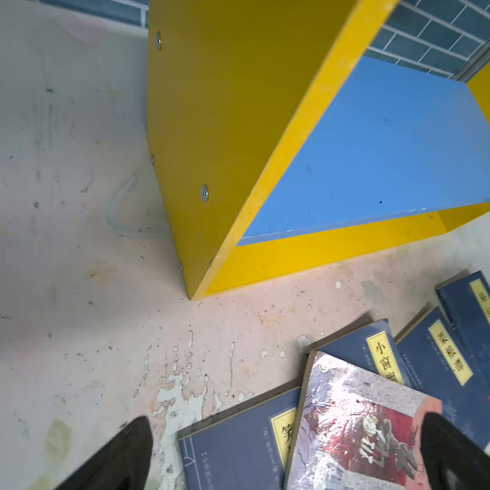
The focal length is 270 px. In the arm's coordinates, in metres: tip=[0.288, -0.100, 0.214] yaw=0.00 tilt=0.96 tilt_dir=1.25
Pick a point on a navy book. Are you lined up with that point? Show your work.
Navy book: pixel (446, 376)
Where the gripper would land if lowered straight down: (193, 411)
Offset right in the picture ~ 0.365 m
Offset up in the picture ~ 0.038 m
Picture right, in the arm's axes = (cos(yaw), sin(yaw)) = (cos(0.00), sin(0.00)) = (1.000, 0.000)
Picture up, in the arm's axes = (-sin(yaw), cos(yaw)) = (0.000, 1.000)
Move = offset right * picture right + offset up * picture up = 0.365 * (1.000, 0.000) + 0.038 * (0.000, 1.000) = (0.365, 0.038) m
Goal = tip + move = (0.288, -0.100) + (0.365, 0.038) = (0.653, -0.062) m
Length of the move = sqrt(0.365**2 + 0.038**2) = 0.367 m
Lined up (within 0.02 m)? 0.367 >= 0.02, so no
